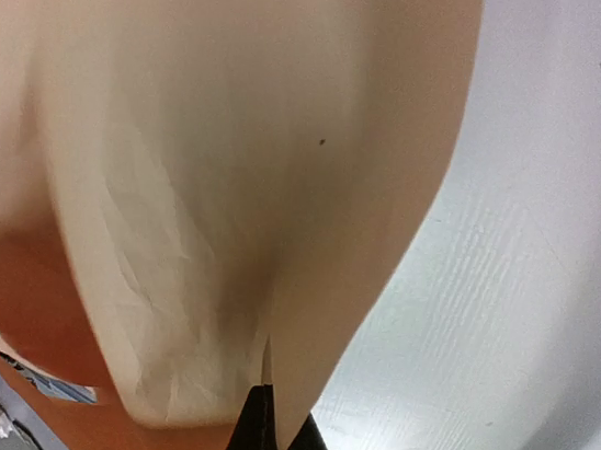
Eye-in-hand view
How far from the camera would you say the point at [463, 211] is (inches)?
approx. 8.0 inches

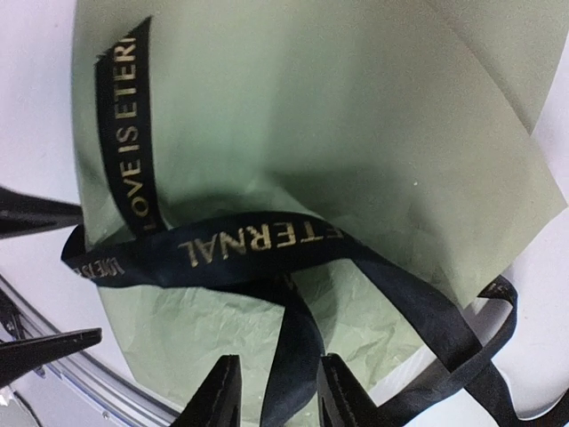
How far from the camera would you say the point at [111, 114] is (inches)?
approx. 4.7 inches

